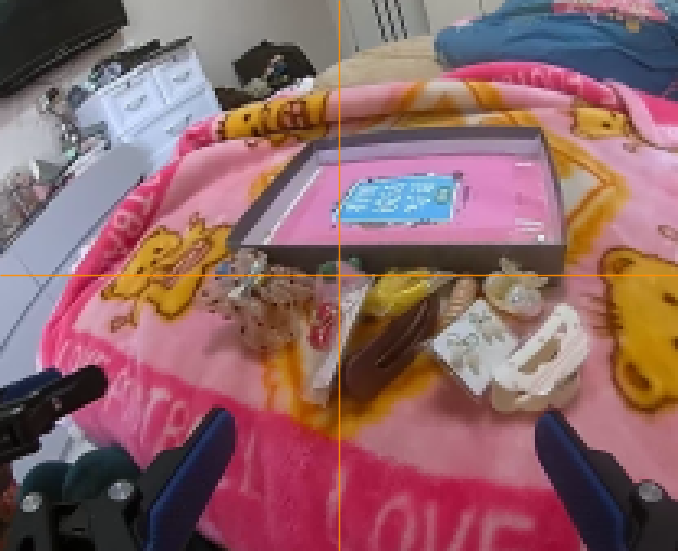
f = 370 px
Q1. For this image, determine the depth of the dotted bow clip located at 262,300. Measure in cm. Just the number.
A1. 27.5

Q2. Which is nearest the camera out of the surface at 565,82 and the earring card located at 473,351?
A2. earring card located at 473,351

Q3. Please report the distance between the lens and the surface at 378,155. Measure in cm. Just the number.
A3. 47.2

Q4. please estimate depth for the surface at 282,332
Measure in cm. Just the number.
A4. 27.6

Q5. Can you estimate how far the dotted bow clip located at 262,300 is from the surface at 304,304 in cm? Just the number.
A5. 3.4

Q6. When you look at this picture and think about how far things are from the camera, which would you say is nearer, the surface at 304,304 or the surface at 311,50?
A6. surface at 304,304

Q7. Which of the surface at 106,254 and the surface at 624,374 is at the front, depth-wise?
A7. surface at 624,374

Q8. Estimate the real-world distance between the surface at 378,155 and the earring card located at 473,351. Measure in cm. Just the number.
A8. 34.1

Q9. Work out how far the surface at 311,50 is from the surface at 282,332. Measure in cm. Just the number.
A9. 316.1

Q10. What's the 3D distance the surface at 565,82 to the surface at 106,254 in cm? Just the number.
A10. 76.0

